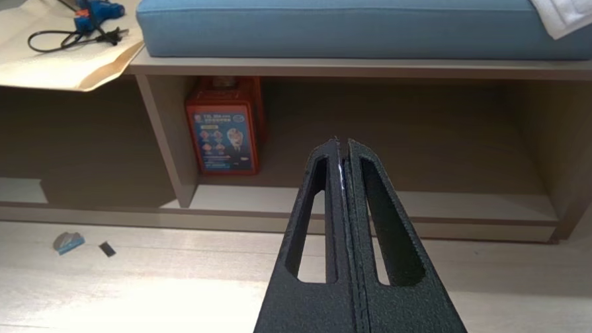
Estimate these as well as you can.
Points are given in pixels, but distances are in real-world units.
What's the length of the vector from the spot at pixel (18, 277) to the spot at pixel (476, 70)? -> It's about 96.9 centimetres.
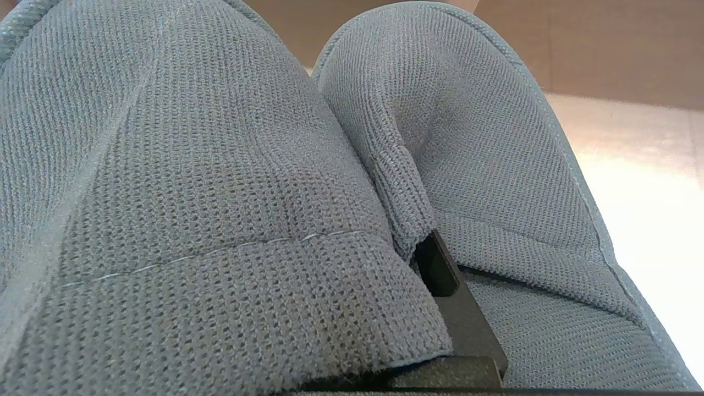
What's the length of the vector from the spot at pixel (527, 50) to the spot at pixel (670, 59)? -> It's about 33.0 centimetres.
